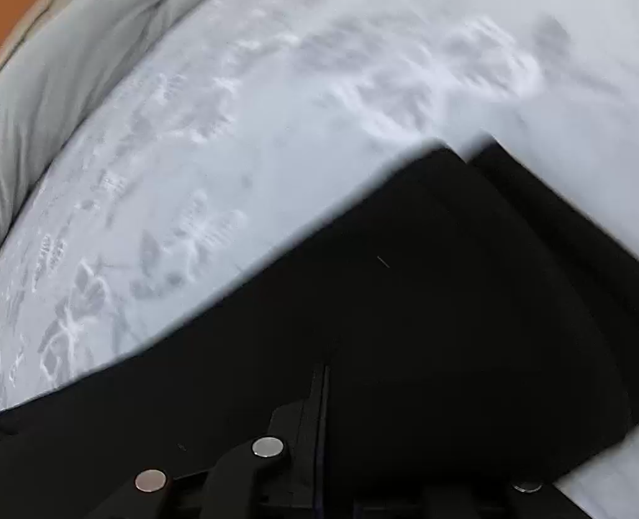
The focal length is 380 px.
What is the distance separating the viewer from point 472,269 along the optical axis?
0.122m

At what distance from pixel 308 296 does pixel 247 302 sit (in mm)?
34

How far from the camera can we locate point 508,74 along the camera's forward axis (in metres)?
0.159

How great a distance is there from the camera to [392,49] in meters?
0.216

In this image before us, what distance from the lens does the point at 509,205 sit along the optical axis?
4.84 inches

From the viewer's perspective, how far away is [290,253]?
17.4 cm

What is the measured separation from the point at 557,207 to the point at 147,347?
8.40 inches

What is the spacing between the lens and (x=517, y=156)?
5.43 inches

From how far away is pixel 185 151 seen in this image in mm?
298

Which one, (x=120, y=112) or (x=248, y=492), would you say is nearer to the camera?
(x=248, y=492)

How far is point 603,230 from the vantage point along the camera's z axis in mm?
107

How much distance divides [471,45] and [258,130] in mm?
148

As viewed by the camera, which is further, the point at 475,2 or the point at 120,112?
the point at 120,112

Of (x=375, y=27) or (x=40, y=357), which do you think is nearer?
(x=375, y=27)

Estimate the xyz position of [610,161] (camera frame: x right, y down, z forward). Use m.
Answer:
(0.113, -0.040, 0.115)

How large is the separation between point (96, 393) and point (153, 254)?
10.4 centimetres

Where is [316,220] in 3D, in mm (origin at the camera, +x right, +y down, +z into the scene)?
(-1, -18, 178)

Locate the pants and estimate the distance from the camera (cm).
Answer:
(405, 336), 12.4 cm
